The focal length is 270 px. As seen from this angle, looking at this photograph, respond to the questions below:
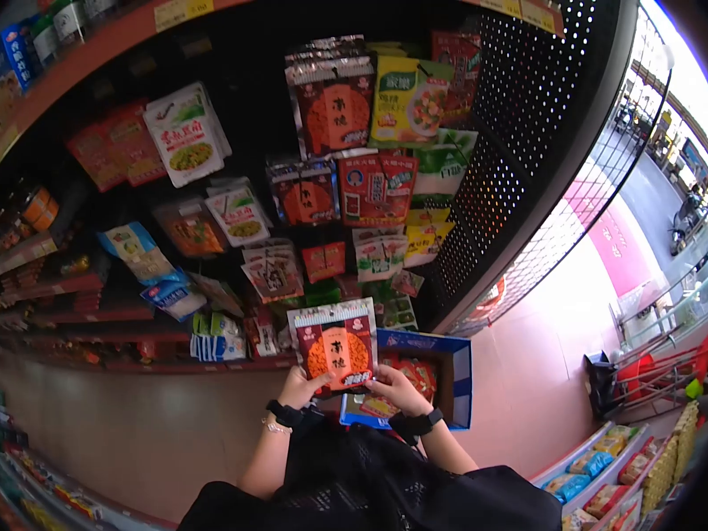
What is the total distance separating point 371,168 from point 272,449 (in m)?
0.54

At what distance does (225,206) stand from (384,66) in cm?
37.9

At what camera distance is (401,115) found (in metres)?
0.39

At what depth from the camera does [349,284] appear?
125.9cm

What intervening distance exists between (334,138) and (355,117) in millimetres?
49

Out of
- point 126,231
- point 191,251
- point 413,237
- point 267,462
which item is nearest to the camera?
point 267,462

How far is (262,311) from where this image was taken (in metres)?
1.17

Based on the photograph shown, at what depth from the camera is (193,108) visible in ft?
1.02

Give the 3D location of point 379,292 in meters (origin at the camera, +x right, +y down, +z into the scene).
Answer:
(0.112, 0.119, 1.206)

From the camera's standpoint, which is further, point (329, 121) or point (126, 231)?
point (126, 231)

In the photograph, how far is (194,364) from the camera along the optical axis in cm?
111.9

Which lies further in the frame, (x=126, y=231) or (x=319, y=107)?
(x=126, y=231)

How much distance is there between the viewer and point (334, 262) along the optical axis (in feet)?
2.56

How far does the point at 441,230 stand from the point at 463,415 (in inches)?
19.82

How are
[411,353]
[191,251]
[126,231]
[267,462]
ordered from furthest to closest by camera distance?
1. [411,353]
2. [191,251]
3. [126,231]
4. [267,462]

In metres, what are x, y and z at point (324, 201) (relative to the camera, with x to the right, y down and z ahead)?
(-0.063, -0.141, 0.585)

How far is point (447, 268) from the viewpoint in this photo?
38.86 inches

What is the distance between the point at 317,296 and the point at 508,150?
76.3 cm

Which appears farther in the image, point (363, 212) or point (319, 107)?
point (363, 212)

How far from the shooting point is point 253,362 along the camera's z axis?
1.12 m

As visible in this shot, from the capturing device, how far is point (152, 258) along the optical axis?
1.715ft

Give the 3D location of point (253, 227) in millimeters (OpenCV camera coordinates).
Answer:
(-222, -85, 572)

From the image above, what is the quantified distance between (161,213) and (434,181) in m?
0.66
